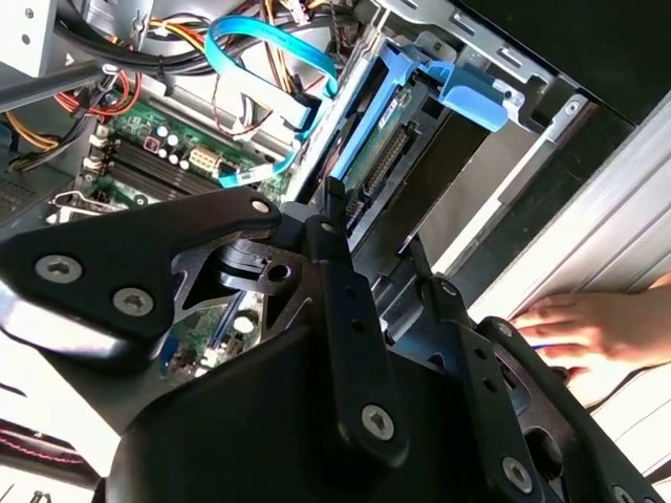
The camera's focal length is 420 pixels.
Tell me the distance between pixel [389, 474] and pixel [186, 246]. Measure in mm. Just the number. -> 58
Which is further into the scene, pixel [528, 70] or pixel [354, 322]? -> pixel [528, 70]
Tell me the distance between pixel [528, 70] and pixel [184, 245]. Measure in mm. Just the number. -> 143
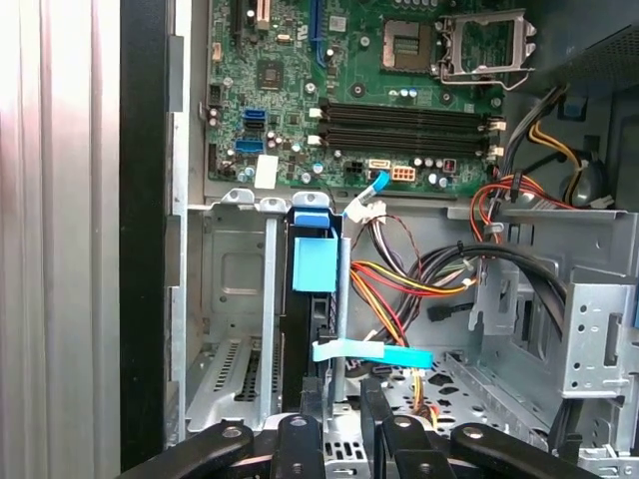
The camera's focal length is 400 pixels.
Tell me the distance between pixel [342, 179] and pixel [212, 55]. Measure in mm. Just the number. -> 142
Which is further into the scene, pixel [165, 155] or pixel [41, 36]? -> pixel [41, 36]
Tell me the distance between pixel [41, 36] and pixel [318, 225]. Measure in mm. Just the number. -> 305
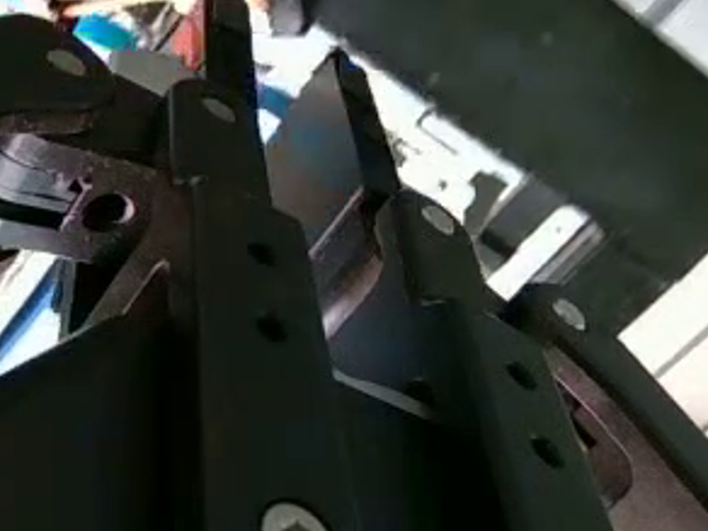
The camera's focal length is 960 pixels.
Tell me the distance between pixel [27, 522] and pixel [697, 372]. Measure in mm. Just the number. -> 426
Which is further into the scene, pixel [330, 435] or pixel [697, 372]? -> pixel [697, 372]
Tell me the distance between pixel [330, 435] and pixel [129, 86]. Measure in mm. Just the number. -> 59
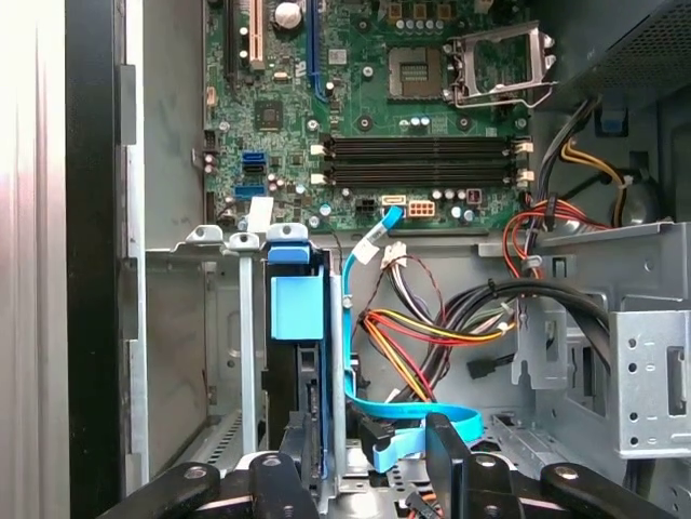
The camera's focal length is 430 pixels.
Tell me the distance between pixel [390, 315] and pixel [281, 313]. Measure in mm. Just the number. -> 109
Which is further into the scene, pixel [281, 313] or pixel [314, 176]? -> pixel [314, 176]
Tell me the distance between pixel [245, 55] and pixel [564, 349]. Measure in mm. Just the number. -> 301
